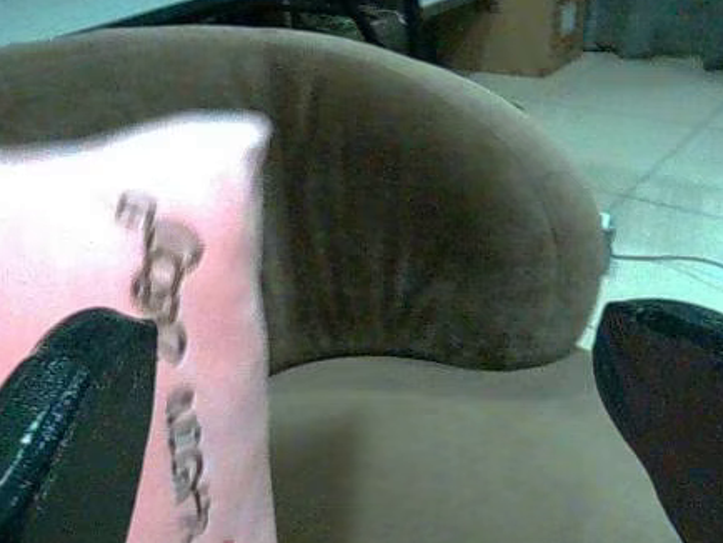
In this image, is the surface at (530,205) over 10 inches away from the camera? (Y/N)
Y
For this image, determine the depth of the surface at (512,387). Round it.
25 inches
Depth reading at the surface at (7,124)? Round it.
22 inches
Distance from the surface at (410,505) to the surface at (7,124)? Round it.
18 inches
Identify the one closer to the camera: the surface at (35,365) or the surface at (455,525).
the surface at (35,365)
distance from camera to the surface at (467,507)? Round it.
20 inches
How far back from the lens is the surface at (410,505)? Round it.
20 inches
